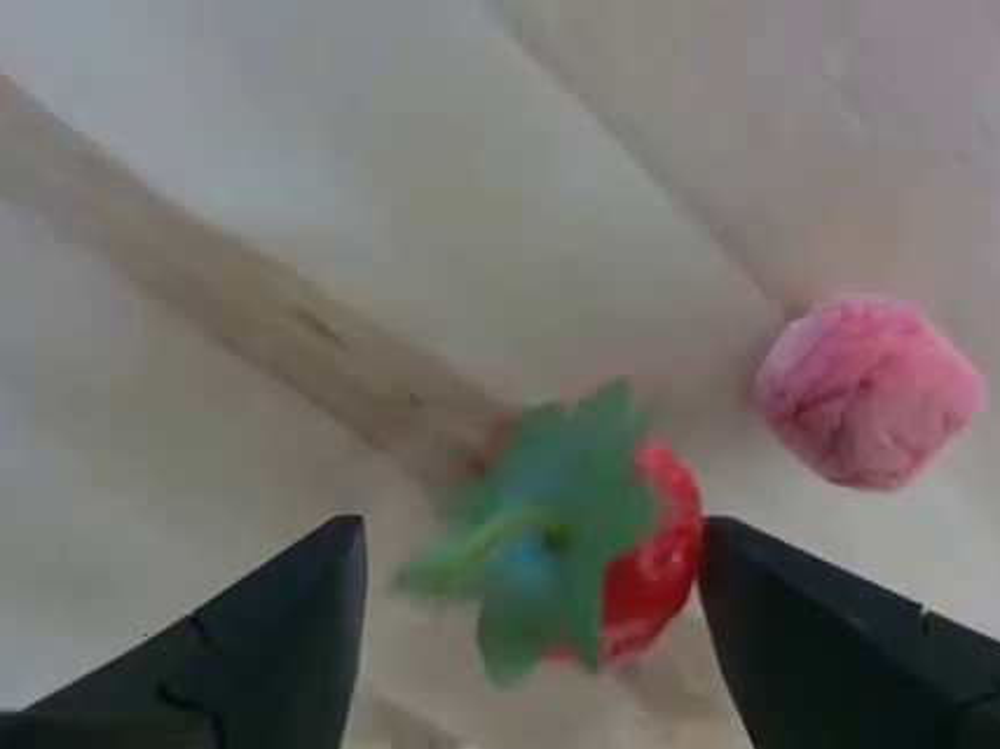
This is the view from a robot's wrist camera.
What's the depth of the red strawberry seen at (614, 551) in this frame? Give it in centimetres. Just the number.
9.9
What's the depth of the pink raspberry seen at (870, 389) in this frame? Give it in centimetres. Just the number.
9.7
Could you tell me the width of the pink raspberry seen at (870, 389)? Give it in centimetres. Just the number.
2.6
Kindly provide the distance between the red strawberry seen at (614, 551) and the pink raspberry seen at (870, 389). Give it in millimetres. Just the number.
39
